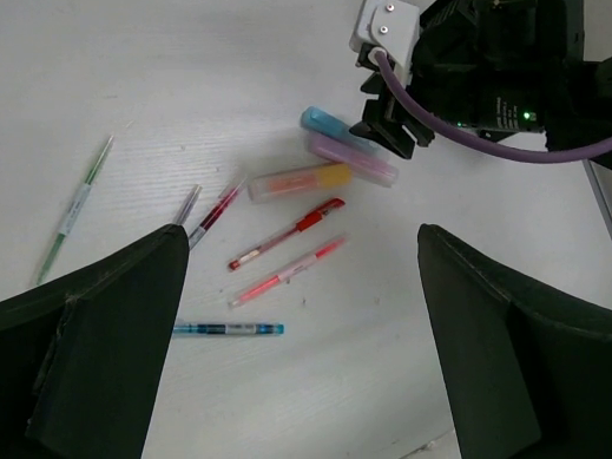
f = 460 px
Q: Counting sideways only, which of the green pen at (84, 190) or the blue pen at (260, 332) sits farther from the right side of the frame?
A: the green pen
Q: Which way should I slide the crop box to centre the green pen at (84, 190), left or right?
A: left
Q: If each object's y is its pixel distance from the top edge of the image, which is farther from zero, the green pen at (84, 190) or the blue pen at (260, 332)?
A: the blue pen
